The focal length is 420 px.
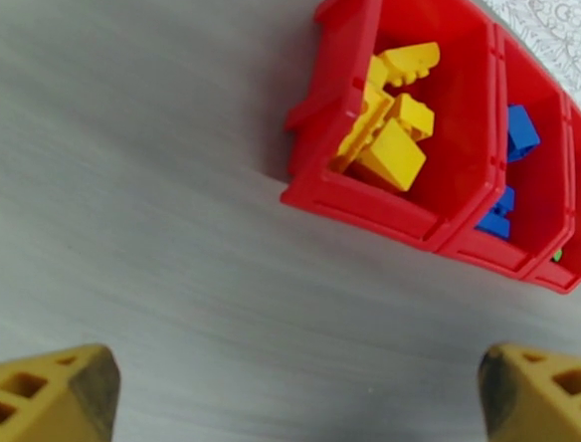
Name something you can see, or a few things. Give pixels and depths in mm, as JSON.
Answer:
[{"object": "tray", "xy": [350, 200], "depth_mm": 239}]

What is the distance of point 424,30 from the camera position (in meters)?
0.29

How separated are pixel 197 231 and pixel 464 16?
0.800ft

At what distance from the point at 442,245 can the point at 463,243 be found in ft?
0.06

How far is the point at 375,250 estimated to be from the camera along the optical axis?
29.3cm

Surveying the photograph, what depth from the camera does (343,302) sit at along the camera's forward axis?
10.89 inches

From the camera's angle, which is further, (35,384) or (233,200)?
(233,200)

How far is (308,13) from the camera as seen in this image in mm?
283

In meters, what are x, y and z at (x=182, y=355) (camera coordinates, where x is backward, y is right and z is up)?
(-0.223, -0.061, -0.078)

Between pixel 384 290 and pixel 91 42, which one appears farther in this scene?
pixel 384 290

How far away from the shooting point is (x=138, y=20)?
223 mm

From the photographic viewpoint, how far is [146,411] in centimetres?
20.9

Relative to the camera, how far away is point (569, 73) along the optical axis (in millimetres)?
477

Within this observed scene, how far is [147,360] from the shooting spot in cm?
21.3

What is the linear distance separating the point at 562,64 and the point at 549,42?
5.0 centimetres

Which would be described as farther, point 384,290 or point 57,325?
point 384,290

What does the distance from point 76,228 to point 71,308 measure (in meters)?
0.04

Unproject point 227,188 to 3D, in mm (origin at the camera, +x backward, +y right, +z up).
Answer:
(-245, -37, 19)
